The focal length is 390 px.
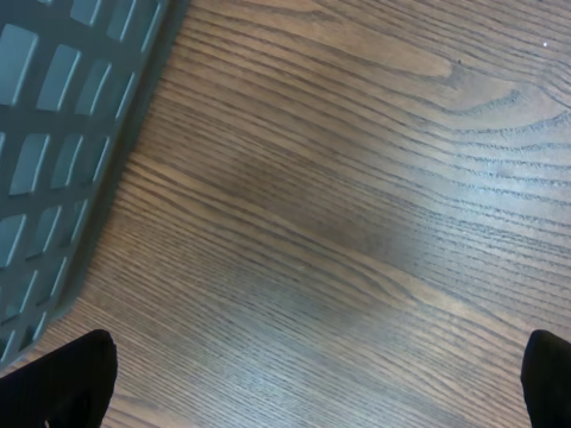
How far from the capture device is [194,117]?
9.86 inches

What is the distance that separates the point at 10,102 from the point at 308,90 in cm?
14.9

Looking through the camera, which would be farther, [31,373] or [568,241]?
[568,241]

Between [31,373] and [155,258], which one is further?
[155,258]

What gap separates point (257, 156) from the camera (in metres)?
0.24

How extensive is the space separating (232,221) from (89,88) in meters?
0.11

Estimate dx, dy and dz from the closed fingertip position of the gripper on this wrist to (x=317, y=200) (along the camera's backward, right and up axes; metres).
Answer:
(-0.146, 0.014, 0.042)

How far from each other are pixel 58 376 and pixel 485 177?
22.1 centimetres

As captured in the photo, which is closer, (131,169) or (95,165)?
(95,165)

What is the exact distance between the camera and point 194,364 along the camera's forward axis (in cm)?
27.1

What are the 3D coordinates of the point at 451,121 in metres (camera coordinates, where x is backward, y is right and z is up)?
(-0.219, 0.097, 0.054)

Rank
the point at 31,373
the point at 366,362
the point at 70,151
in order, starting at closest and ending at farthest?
1. the point at 31,373
2. the point at 70,151
3. the point at 366,362

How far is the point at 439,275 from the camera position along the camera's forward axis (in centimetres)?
23.0

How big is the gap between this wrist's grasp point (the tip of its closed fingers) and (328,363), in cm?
17.0

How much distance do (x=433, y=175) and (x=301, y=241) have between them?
0.09 meters

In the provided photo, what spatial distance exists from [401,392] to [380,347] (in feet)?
0.11

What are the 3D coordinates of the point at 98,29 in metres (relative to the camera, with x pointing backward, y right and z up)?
(-0.169, -0.079, 0.078)

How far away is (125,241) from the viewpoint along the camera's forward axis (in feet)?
0.89

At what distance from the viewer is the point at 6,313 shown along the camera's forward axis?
0.20 metres

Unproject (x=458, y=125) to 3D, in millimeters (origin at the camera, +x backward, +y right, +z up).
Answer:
(-219, 102, 52)

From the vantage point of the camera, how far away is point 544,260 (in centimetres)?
21.7

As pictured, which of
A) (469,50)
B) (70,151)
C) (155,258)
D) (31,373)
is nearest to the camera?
(31,373)

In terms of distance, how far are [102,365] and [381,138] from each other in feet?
0.61

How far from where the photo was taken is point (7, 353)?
210 millimetres

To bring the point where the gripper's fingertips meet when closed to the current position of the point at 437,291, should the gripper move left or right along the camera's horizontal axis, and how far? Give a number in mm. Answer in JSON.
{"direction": "right", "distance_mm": 88}

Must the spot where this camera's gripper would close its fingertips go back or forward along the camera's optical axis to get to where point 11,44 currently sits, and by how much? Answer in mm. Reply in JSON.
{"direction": "forward", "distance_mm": 37}

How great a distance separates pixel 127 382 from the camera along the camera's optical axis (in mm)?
283
